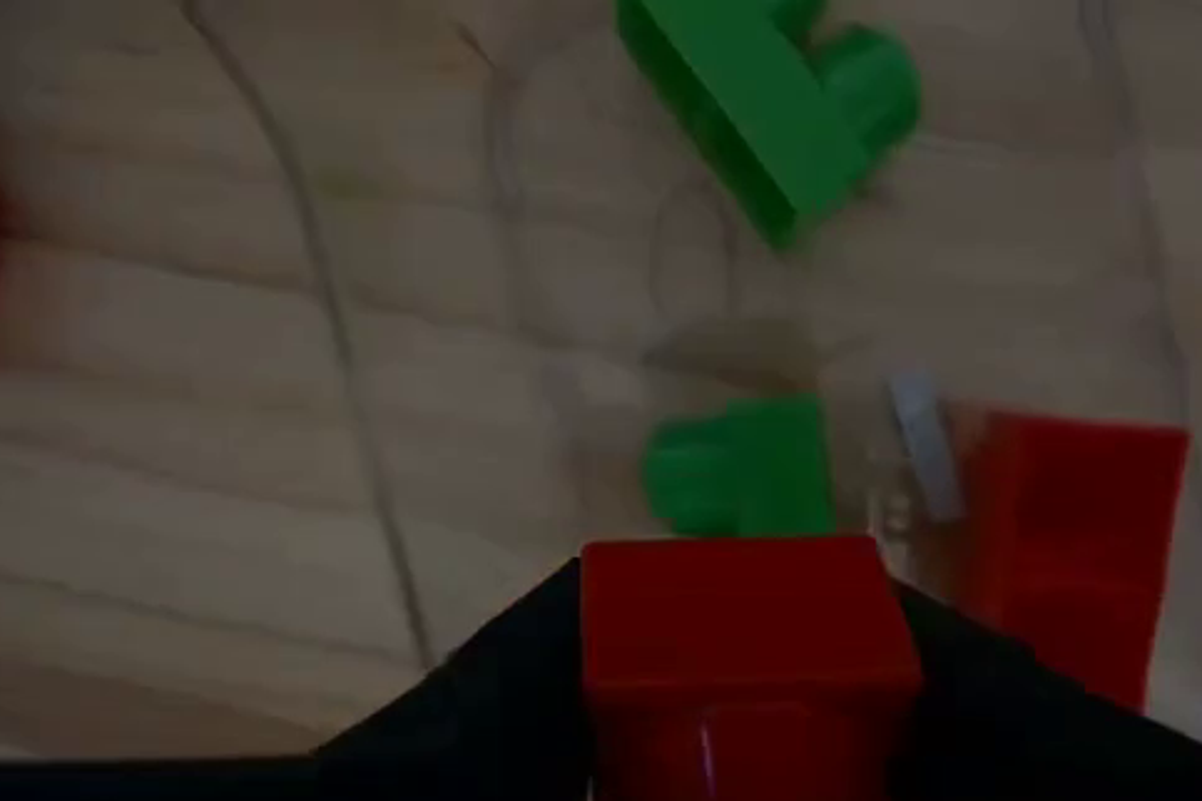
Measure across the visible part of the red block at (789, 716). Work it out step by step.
Physical span ≈ 3.0 cm
Edges: (591, 716), (904, 716)
Span in the image = 904 - 591 = 313 px
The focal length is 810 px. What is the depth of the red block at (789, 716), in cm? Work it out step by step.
Distance from the camera = focal length · physical span / span in the image = 810 · 3.0 / 313 = 7.8 cm
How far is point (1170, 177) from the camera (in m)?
0.187
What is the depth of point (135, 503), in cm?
22.6
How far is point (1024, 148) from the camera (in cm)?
19.0
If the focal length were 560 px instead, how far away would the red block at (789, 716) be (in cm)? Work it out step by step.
Distance from the camera = focal length · physical span / span in the image = 560 · 3.0 / 313 = 5.4 cm
